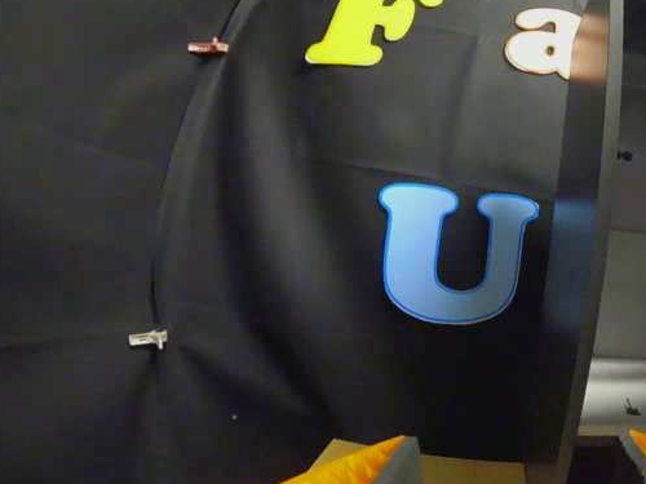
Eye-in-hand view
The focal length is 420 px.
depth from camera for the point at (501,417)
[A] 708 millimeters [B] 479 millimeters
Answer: A
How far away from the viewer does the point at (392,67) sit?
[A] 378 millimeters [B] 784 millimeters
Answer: B
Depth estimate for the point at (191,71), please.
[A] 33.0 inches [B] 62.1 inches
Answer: A
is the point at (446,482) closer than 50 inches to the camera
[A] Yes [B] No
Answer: A
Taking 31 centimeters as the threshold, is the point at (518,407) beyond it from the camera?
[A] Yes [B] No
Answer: A
